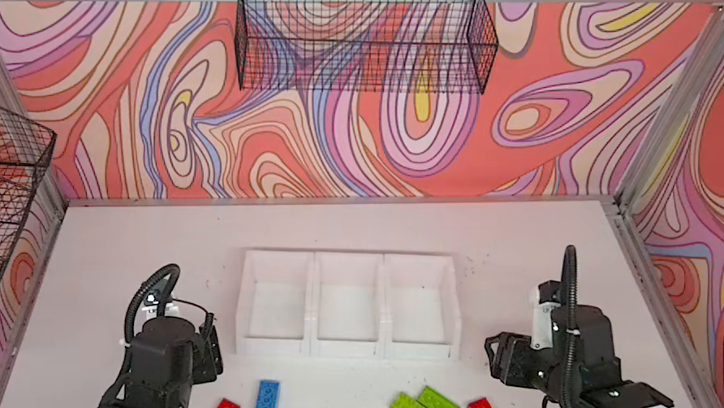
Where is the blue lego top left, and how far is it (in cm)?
(268, 394), 94.3 cm
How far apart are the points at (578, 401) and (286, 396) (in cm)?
45.8
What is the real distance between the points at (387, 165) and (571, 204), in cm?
41.1
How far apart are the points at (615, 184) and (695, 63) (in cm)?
30.1
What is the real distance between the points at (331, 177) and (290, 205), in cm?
10.6
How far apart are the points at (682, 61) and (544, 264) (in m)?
0.43
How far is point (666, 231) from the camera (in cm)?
115.8
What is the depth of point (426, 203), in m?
1.27
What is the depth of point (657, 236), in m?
1.20
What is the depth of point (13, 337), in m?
1.08
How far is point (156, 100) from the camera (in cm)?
110.7
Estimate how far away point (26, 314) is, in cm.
109.9
